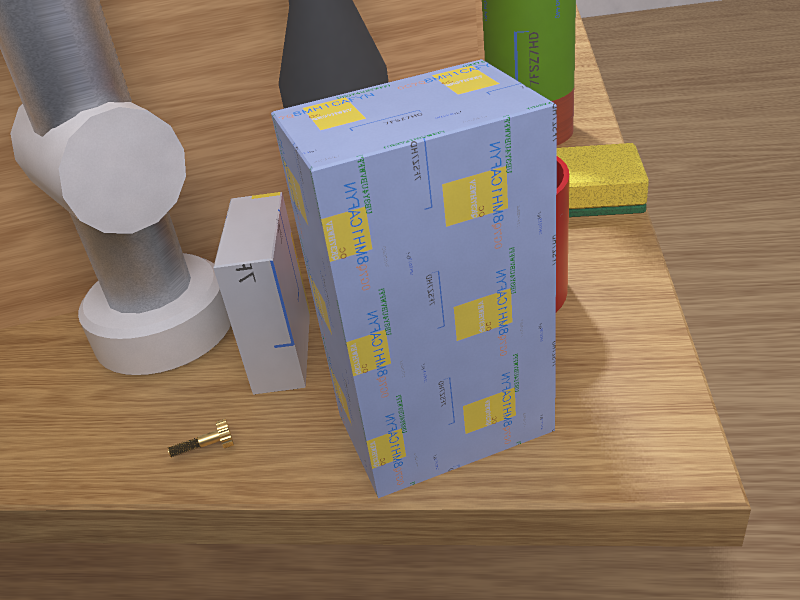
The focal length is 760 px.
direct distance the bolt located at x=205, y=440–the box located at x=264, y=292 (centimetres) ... 8
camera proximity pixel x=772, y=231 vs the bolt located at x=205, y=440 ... bolt located at x=205, y=440
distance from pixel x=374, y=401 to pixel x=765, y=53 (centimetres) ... 247
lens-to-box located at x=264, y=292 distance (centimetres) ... 38
